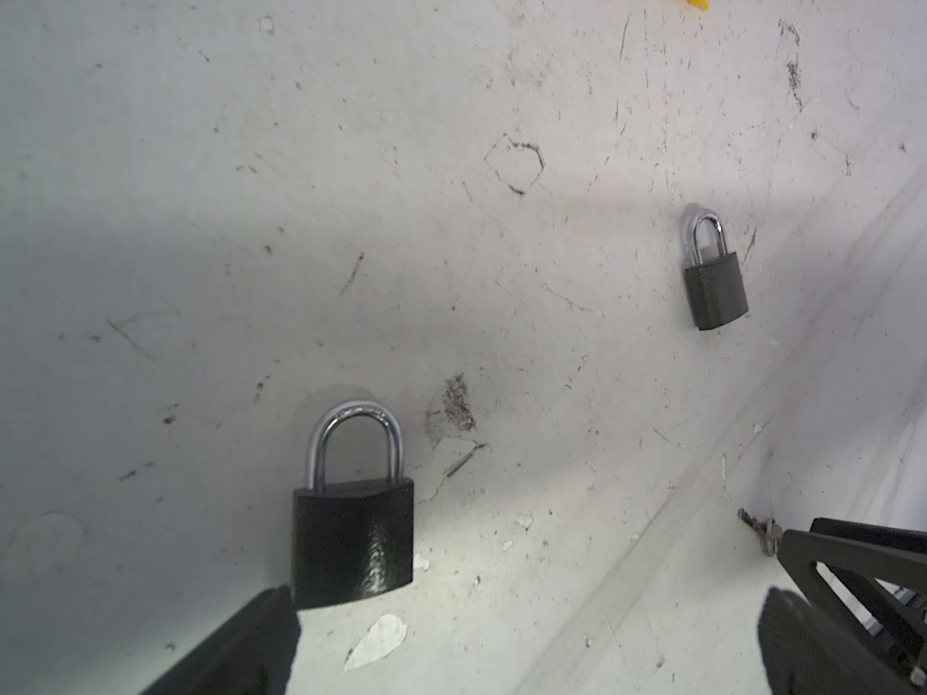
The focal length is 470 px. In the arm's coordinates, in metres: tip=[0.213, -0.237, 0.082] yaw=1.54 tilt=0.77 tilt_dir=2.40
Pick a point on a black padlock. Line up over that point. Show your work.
Black padlock: at (352, 532)
Going straight down, the gripper lands at: (415, 540)
Gap right in the image ~ -0.021 m
Gap up in the image ~ 0.008 m
Image right, in the arm's axes = (cos(yaw), sin(yaw)) = (cos(1.54), sin(1.54)) = (0.031, 1.000)
Image up, in the arm's axes = (-sin(yaw), cos(yaw)) = (-1.000, 0.031)
Move = gap right * image right + gap up * image up = -0.021 * (0.031, 1.000) + 0.008 * (-1.000, 0.031) = (-0.009, -0.021) m
Goal = tip + move = (0.213, -0.237) + (-0.009, -0.021) = (0.204, -0.258) m
Distance to move = sqrt((-0.009)**2 + (-0.021)**2) = 0.023 m
Lined up before the move (within 0.02 m)? 0.023 >= 0.02, so no
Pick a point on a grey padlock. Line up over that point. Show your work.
Grey padlock: at (715, 294)
Going straight down, the gripper lands at: (415, 540)
Gap right in the image ~ 0.134 m
Gap up in the image ~ 0.086 m
Image right, in the arm's axes = (cos(yaw), sin(yaw)) = (cos(1.54), sin(1.54)) = (0.031, 1.000)
Image up, in the arm's axes = (-sin(yaw), cos(yaw)) = (-1.000, 0.031)
Move = gap right * image right + gap up * image up = 0.134 * (0.031, 1.000) + 0.086 * (-1.000, 0.031) = (-0.082, 0.137) m
Goal = tip + move = (0.213, -0.237) + (-0.082, 0.137) = (0.131, -0.100) m
Distance to move = sqrt((-0.082)**2 + 0.137**2) = 0.160 m
Lined up before the move (within 0.02 m)? 0.160 >= 0.02, so no
